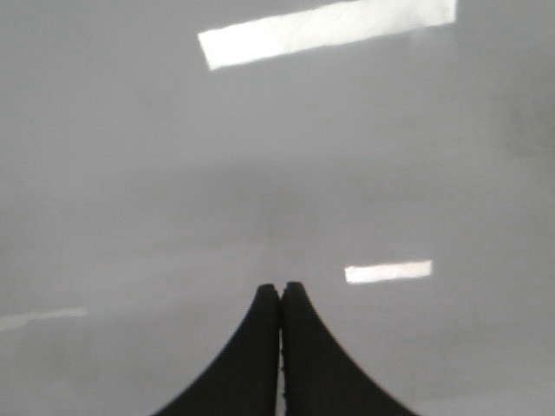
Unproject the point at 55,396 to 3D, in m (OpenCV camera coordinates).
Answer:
(-0.101, 0.088, 0.191)

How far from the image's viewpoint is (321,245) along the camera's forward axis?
184mm

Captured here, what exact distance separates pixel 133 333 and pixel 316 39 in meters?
0.154

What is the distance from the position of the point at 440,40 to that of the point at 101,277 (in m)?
0.183

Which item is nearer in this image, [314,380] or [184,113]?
[314,380]

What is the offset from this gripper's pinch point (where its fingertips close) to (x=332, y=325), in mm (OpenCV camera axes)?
(21, 22, 63)

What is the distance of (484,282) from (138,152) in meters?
0.161

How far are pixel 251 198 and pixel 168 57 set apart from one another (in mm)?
77

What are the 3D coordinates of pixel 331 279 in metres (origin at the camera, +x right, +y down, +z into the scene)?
(0.022, 0.035, 0.182)

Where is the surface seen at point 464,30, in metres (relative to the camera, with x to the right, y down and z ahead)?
(0.079, -0.073, 0.185)

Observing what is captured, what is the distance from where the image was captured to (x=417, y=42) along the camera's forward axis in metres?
0.187

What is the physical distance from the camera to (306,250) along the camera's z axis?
7.25 inches

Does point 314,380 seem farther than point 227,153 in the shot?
No

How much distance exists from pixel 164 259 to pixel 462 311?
0.129 metres

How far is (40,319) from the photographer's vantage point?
19.4cm

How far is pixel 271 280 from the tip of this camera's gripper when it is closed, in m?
0.068

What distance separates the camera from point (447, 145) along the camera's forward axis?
0.182m

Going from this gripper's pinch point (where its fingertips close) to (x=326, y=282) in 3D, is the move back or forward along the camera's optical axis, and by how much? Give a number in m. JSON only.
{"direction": "forward", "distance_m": 0.065}

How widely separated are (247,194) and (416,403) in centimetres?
11.2

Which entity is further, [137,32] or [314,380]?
[137,32]

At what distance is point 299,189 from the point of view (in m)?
0.187

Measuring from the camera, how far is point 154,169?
0.195 metres

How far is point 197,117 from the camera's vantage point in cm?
19.4

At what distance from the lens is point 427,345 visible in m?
0.176

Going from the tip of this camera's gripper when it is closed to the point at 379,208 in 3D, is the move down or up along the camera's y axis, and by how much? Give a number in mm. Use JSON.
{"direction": "up", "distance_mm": 28}
